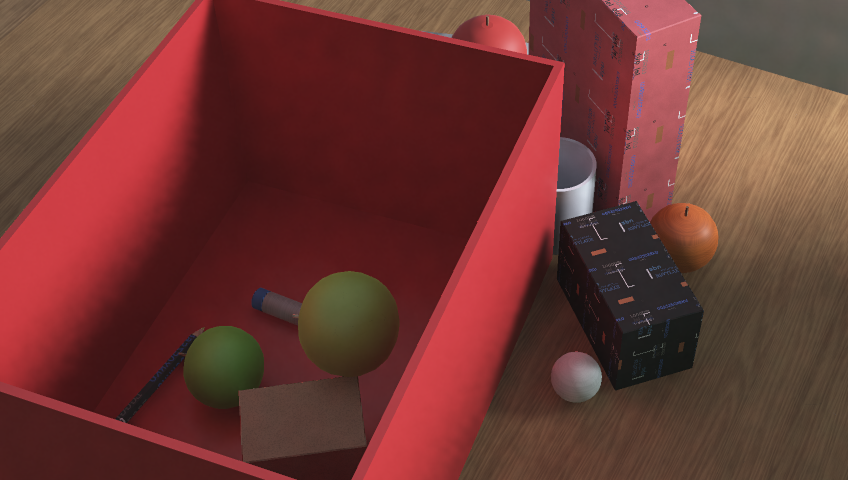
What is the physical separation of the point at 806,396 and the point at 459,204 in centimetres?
32.5

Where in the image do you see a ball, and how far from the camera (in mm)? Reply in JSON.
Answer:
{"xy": [576, 377], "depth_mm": 974}

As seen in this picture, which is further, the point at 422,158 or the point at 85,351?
the point at 422,158

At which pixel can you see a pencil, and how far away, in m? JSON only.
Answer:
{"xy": [157, 379], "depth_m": 1.014}

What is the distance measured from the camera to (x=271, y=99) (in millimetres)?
1083

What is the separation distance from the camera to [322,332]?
2.899ft

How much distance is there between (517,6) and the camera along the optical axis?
52.98 inches

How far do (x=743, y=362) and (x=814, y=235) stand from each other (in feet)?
0.528

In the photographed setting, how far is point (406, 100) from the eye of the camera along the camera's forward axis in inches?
40.26

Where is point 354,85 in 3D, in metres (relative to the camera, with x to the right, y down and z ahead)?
(-0.057, -0.126, 1.033)

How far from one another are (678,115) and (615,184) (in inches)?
3.17

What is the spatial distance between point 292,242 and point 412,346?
0.525 ft

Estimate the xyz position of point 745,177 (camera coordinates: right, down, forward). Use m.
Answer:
(0.296, -0.058, 1.163)

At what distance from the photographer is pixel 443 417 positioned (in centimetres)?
85.7

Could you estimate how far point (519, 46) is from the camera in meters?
1.213

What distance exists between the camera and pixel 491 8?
1345 millimetres

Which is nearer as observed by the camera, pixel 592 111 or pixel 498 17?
pixel 592 111

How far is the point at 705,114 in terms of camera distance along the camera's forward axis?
1.222 meters
